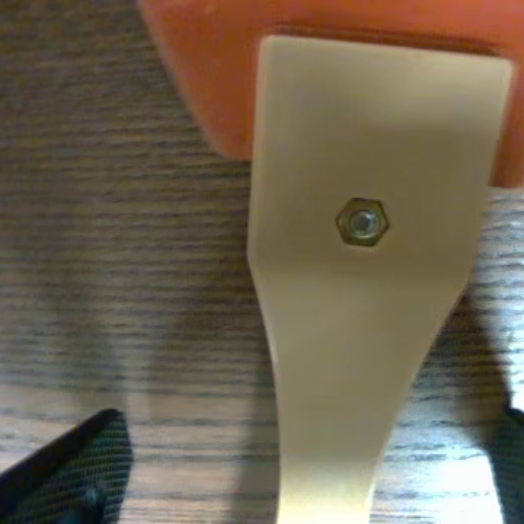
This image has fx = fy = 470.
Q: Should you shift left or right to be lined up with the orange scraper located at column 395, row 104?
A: Right.
